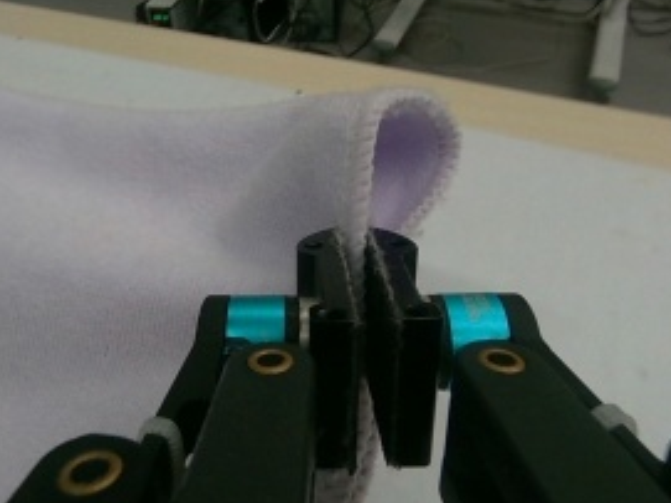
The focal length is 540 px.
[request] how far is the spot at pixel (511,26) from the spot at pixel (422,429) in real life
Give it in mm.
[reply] About 1882mm.
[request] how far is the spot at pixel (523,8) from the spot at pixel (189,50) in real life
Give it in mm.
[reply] About 1749mm.
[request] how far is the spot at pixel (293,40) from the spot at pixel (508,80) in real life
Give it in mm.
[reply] About 638mm.
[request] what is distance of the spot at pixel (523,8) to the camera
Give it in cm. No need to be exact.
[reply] About 181cm.
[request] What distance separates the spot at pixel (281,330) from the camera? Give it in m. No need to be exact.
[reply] About 0.08m.
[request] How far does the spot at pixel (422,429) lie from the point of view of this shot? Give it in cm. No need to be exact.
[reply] About 8cm.
